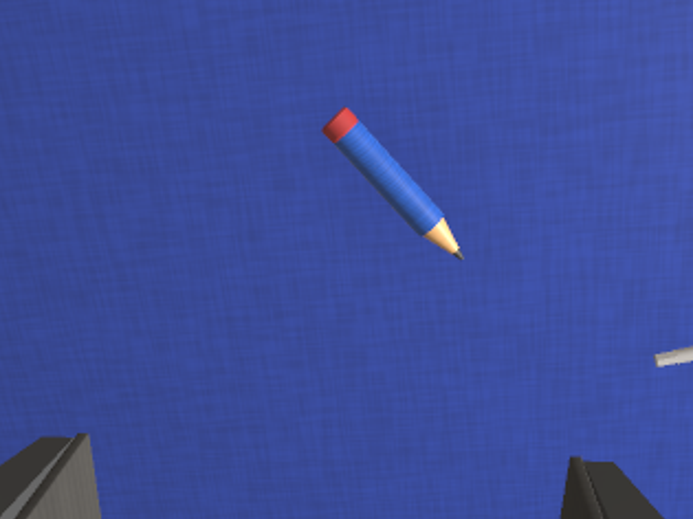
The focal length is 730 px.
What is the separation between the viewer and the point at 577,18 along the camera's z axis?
323 mm

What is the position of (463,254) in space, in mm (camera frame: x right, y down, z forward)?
(58, -3, 360)

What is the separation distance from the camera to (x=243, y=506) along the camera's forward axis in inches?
16.37

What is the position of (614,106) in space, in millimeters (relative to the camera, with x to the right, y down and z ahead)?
(123, -70, 332)

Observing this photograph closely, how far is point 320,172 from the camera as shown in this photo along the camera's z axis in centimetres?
35.5

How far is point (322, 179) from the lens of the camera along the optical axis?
0.356m

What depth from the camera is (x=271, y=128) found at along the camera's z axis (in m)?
0.351

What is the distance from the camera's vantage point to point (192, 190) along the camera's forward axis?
364mm

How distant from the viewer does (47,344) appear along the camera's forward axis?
15.60 inches

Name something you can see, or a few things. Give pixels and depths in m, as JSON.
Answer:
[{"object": "marker", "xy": [390, 179], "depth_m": 0.337}]

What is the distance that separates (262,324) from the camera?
15.01 inches
